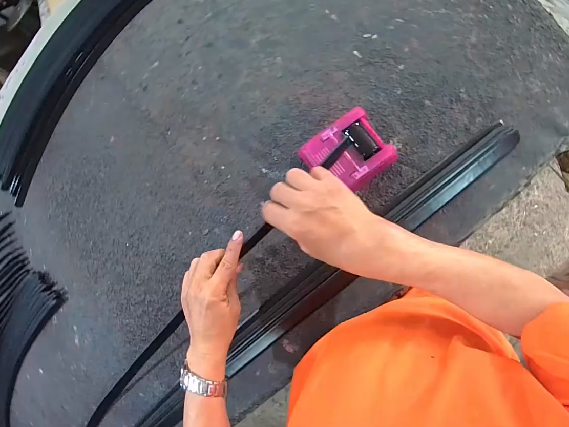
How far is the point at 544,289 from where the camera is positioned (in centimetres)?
23.1

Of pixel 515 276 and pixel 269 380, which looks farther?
pixel 269 380

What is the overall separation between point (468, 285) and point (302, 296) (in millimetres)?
256

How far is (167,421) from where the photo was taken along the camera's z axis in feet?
1.649

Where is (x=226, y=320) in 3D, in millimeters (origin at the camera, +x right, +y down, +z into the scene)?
(-75, 128, 372)

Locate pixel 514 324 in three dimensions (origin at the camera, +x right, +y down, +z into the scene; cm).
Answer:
(22.7, 10.9, 23.9)

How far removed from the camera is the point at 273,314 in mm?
468

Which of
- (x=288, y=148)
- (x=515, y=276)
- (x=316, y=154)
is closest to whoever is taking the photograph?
(x=515, y=276)

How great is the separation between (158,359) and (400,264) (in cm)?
45.6

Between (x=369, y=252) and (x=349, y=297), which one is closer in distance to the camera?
(x=369, y=252)

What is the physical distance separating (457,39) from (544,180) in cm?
112.6

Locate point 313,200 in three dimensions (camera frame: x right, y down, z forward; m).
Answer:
(0.029, -0.013, 0.321)

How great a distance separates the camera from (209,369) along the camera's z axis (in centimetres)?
34.8

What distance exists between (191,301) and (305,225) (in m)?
0.176

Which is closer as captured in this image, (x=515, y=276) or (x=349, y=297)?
(x=515, y=276)

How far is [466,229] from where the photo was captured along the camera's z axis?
0.426 metres

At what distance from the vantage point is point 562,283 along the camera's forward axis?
1074 millimetres

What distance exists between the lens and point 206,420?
322 mm

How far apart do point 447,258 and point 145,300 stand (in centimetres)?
48.5

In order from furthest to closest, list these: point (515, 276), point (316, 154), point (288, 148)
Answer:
1. point (288, 148)
2. point (316, 154)
3. point (515, 276)

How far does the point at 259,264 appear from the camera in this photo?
477 millimetres

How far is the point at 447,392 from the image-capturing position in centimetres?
20.8

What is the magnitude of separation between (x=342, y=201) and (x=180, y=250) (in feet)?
0.997
